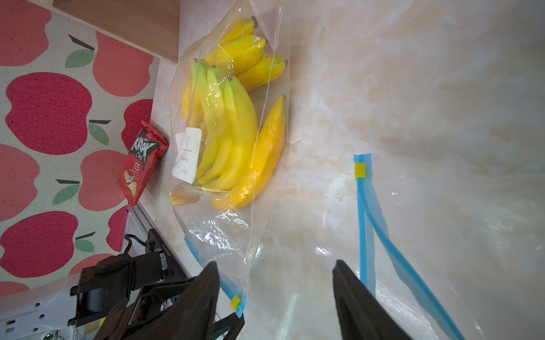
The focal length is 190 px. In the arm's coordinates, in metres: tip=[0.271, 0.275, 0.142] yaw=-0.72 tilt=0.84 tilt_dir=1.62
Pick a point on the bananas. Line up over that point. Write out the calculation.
Bananas: pixel (235, 132)
Spot straight below the gripper: (352, 227)
Gap right in the image ≈ -0.104 m
Gap up in the image ≈ 0.095 m
Image right, in the arm's axes = (cos(yaw), sin(yaw)) = (cos(-0.72), sin(-0.72)) = (0.752, -0.659)
Image up, in the arm's axes = (-sin(yaw), cos(yaw)) = (0.659, 0.752)
Move = gap right × image right + gap up × image up = -0.104 × (0.752, -0.659) + 0.095 × (0.659, 0.752) = (-0.016, 0.140) m
New position = tip + move = (0.271, 0.275) + (-0.016, 0.140) = (0.255, 0.415) m
Length of the move = √((-0.016)² + 0.140²) = 0.141 m
Lined up to begin with (within 0.02 m)? 0.141 ≥ 0.02, so no
